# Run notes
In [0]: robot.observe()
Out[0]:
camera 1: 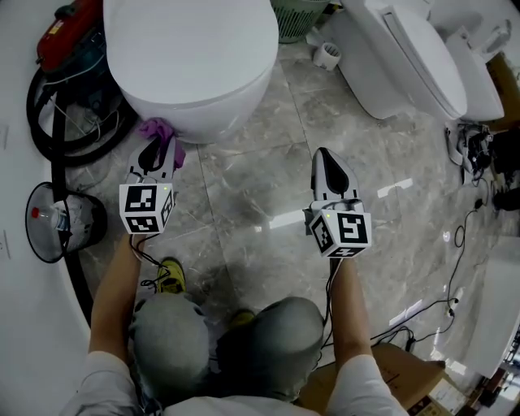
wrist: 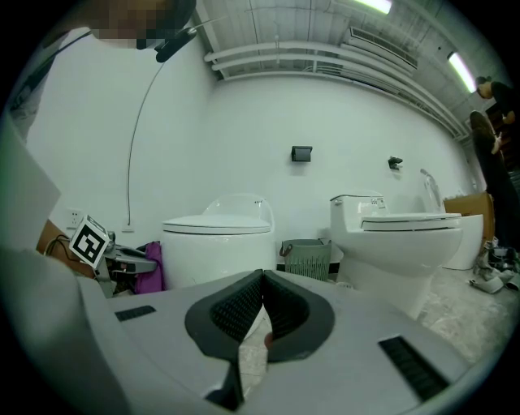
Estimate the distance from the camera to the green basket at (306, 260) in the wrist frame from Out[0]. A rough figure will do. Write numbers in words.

Sixty-nine centimetres.

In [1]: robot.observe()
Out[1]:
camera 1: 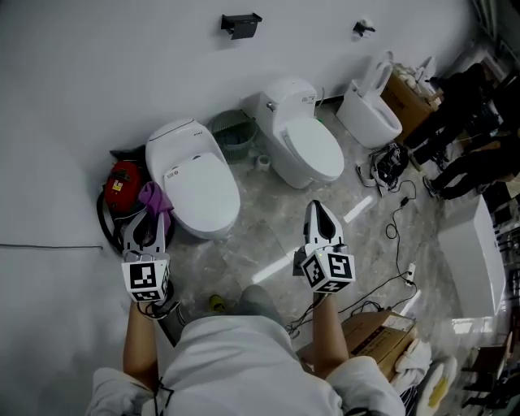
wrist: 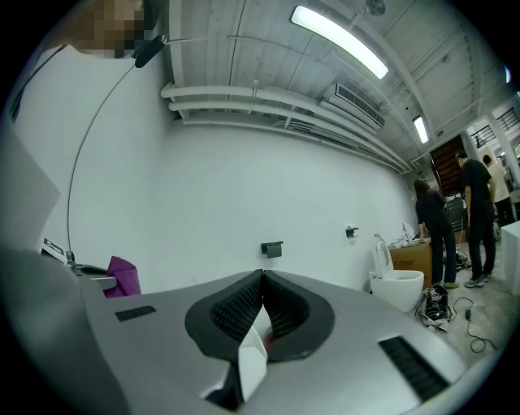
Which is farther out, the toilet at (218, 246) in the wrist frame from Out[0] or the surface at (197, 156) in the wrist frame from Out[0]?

The surface at (197, 156) in the wrist frame from Out[0].

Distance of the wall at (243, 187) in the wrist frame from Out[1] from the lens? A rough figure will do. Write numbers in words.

One hundred twenty-one centimetres.

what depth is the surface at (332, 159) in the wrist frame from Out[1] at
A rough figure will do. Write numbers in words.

One hundred seventy-three centimetres.

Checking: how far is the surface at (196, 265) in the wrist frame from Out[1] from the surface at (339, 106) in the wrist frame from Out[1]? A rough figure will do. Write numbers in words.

Two hundred fifty-three centimetres.

